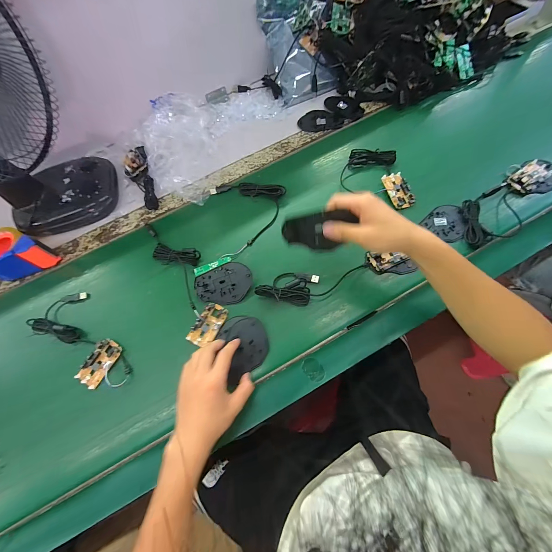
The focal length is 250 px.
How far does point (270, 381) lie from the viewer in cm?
41.7

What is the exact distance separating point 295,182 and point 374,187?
17.1 centimetres

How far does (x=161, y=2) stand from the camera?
653mm

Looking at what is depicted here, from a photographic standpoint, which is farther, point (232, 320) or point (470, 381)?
point (470, 381)

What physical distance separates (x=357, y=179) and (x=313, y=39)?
38.1 centimetres

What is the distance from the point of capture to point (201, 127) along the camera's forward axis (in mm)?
631

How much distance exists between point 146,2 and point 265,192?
58.9 cm

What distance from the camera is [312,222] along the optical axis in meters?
0.373

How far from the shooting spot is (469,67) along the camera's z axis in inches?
25.68

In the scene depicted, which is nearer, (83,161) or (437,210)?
(437,210)

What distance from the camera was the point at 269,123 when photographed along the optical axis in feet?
2.132

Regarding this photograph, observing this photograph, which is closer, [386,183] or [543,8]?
[386,183]

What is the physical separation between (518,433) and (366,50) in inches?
31.99

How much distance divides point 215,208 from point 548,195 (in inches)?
27.54

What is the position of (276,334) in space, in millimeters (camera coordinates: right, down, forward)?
(2, 121, 511)

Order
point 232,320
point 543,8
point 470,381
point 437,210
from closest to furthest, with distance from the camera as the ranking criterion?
point 232,320, point 437,210, point 543,8, point 470,381

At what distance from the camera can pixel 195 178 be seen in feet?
1.935

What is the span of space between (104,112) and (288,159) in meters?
0.519

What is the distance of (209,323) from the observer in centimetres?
46.6

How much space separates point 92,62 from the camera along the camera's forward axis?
0.601 m

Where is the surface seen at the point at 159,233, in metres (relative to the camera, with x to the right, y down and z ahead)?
(-0.252, -0.091, 0.546)

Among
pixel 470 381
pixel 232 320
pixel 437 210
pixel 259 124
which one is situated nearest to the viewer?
pixel 232 320

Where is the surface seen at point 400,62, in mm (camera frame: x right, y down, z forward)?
(309, -527, 616)
